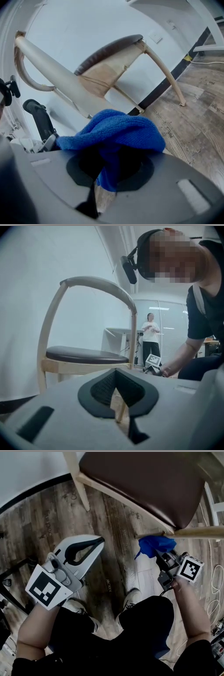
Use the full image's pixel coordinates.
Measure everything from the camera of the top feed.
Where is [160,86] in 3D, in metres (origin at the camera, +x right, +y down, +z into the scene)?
(0.399, -0.203, 0.446)

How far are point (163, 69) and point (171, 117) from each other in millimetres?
267

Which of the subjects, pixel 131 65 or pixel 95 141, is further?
pixel 131 65

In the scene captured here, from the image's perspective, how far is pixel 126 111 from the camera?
0.612 m

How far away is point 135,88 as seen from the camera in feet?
1.626

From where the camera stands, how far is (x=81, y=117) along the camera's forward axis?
0.739 m

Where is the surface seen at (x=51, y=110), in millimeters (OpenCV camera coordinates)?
(-886, -15, 762)

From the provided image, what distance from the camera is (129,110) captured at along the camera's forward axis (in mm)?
602

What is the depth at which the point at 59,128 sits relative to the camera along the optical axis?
0.939 m

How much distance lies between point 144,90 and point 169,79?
0.282 metres

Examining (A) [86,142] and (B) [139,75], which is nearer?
(A) [86,142]

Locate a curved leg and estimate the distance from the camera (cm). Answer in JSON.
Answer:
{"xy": [171, 78], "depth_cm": 20.7}

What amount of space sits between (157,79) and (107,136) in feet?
1.932

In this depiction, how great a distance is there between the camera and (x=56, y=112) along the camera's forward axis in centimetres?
76.0

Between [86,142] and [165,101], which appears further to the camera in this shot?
[165,101]

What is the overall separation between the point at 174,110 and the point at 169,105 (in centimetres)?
6.1

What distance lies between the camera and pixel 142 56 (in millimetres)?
372

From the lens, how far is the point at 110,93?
1.791ft
